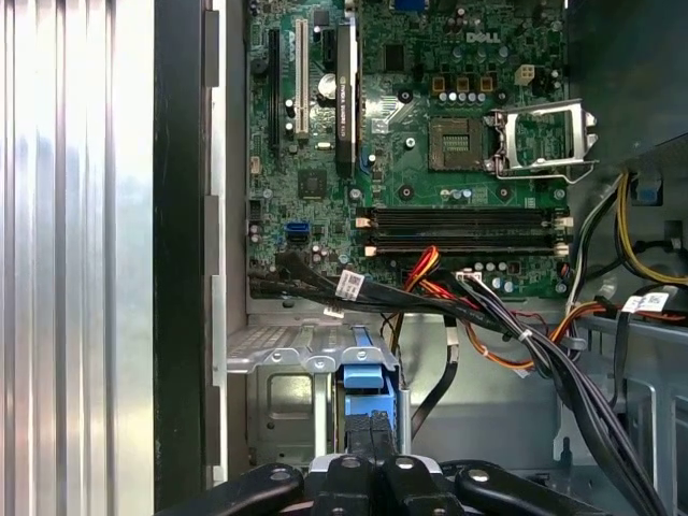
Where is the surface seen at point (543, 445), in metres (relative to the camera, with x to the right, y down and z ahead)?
(0.162, 0.148, 0.341)

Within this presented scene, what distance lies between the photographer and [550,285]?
0.326 metres

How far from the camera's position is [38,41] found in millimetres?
337

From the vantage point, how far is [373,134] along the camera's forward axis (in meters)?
0.326

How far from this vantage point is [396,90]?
0.327 m

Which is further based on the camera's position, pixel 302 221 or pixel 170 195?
pixel 302 221

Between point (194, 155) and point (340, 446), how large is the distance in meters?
0.137

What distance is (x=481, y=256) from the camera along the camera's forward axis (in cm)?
32.2

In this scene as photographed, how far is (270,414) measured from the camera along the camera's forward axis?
0.333 meters

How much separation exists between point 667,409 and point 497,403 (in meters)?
0.127

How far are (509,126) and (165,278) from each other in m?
0.272

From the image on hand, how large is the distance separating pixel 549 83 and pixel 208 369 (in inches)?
12.66

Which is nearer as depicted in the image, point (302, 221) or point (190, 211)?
point (190, 211)

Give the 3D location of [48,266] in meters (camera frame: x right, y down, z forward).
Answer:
(-0.232, 0.003, 0.335)

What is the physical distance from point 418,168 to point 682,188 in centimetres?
21.5

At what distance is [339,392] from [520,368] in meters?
0.187

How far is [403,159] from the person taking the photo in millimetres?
326

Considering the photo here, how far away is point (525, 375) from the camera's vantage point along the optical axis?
1.107 feet

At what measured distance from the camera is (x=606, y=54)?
11.35 inches

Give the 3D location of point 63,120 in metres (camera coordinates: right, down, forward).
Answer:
(-0.221, -0.113, 0.336)

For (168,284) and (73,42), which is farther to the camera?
(73,42)
